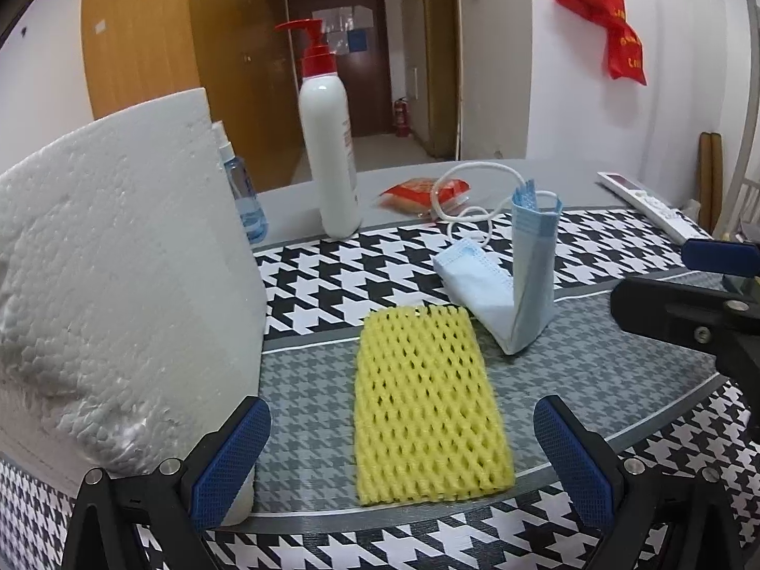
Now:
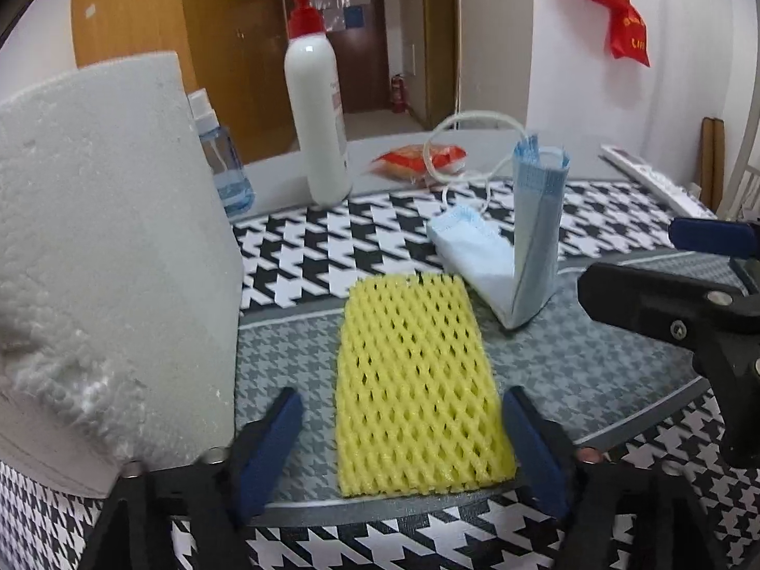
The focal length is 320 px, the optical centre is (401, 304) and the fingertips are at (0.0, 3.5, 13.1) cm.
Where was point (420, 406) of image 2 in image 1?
[430, 424]
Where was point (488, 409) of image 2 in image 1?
[490, 427]
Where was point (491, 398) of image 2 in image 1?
[493, 416]
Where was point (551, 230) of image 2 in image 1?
[546, 266]
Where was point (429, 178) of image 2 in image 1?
[435, 214]
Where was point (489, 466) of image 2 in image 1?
[491, 475]
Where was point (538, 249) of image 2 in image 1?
[534, 282]
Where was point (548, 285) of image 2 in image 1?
[544, 313]
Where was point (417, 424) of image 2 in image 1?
[428, 440]
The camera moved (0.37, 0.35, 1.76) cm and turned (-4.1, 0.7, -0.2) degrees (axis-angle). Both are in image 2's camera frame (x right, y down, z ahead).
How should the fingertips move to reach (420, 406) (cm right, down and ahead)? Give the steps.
In image 1: (430, 424)
Lens distortion: small
With the camera's turn undone = (430, 424) rotated by (4.1, -0.7, 0.2) degrees = (425, 399)
Parallax in y = 399 - 406 = -7 px, too small to triangulate
Estimated depth ≈ 12.7 cm
Right of the camera ≈ 0.8 cm
Down from the camera ≈ 4.2 cm
Offset = (right, down, depth) - fingertips = (0.8, 4.2, 12.7) - (0.0, 3.5, 13.1) = (0.8, 0.7, -0.4) cm
Between the fingers? yes
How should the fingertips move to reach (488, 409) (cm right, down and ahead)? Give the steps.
In image 1: (490, 427)
Lens distortion: small
With the camera's turn undone = (490, 427) rotated by (4.1, -0.7, 0.2) degrees = (483, 401)
Parallax in y = 401 - 409 = -8 px, too small to triangulate
Estimated depth ≈ 12.6 cm
Right of the camera ≈ 3.6 cm
Down from the camera ≈ 4.4 cm
Offset = (right, down, depth) - fingertips = (3.6, 4.4, 12.6) - (0.0, 3.5, 13.1) = (3.6, 0.9, -0.5) cm
Between the fingers? maybe
